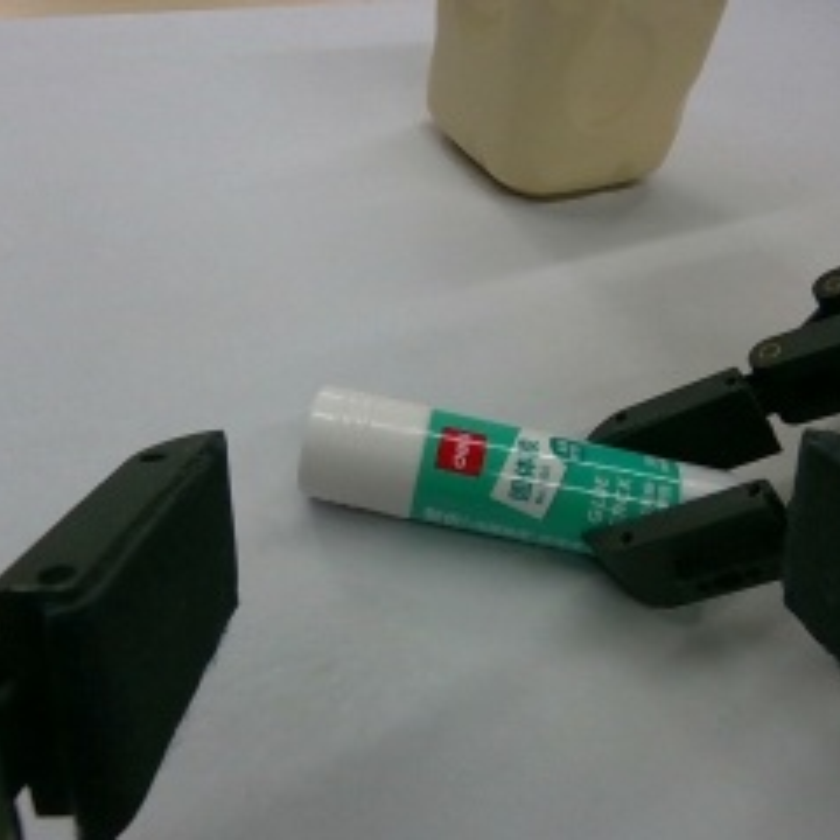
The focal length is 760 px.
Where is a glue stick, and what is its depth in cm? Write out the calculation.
Pixel: (404, 460)
Edge pixels: (304, 437), (649, 514)
Apparent size = √((649 - 304)² + (514 - 437)²) = 353 px
Real size ≈ 7.7 cm
Distance from the camera = focal length · real size / apparent size = 760 · 7.7 / 353 = 16.6 cm
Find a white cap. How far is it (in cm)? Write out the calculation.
Pixel: (365, 428)
Edge pixels: (307, 440), (417, 462)
Apparent size = √((417 - 307)² + (462 - 440)²) = 112 px
Real size ≈ 2.5 cm
Distance from the camera = focal length · real size / apparent size = 760 · 2.5 / 112 = 17.0 cm
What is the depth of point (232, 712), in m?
0.142
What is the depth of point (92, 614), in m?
0.064
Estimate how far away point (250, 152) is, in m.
0.287
